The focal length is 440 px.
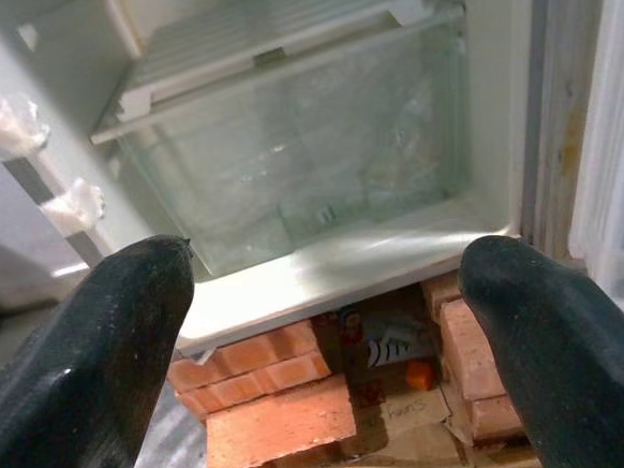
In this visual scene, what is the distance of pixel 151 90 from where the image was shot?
1.326 feet

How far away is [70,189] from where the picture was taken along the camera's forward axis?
358 millimetres

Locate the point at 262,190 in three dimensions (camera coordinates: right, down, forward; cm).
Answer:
(-5.8, -5.0, 49.7)

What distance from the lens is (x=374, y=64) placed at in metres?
0.425

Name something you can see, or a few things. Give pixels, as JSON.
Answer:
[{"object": "clear crisper drawer", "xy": [302, 159]}]

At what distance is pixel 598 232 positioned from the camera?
1.043 ft

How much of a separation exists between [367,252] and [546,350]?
447mm

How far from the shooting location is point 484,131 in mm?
459

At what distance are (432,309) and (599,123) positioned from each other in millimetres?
299

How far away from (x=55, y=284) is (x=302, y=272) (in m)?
0.727

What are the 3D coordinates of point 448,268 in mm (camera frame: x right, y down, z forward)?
(154, 39, 495)

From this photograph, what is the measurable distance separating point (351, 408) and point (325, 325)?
112mm

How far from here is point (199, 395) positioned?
1.922 feet

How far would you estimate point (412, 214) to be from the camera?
0.541 meters

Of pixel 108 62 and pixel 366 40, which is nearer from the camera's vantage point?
pixel 366 40

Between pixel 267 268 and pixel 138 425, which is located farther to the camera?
pixel 267 268

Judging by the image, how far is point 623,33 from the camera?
9.39 inches

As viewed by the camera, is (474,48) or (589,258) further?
(474,48)
